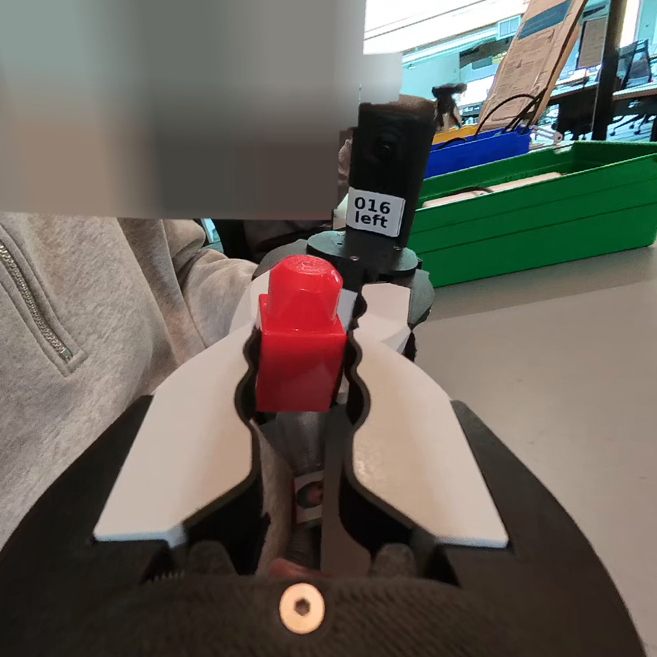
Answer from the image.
What's the distance to the spot at pixel column 7, row 520 from the camera position?
A. 46.5 centimeters
B. 7.9 centimeters
C. 25.8 centimeters
D. 14.3 centimeters
D
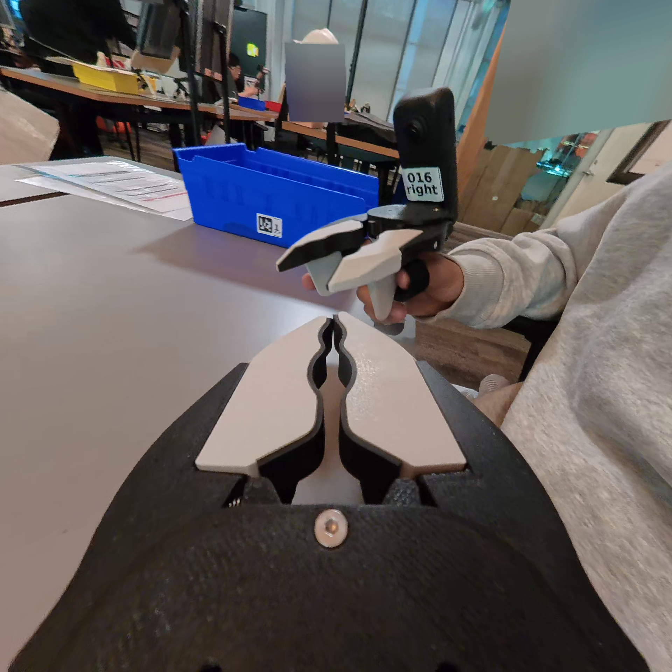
What's the distance to the spot at pixel column 18, row 47 from the camera position?
A. 729.7 centimeters
B. 211.5 centimeters
C. 319.6 centimeters
D. 482.9 centimeters
B
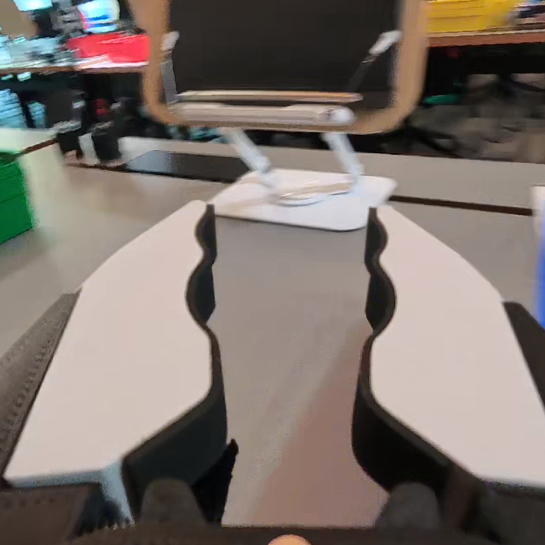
What's the distance to the spot at pixel column 23, row 61 from the camera position?
A. 276.4 centimeters
B. 138.6 centimeters
A
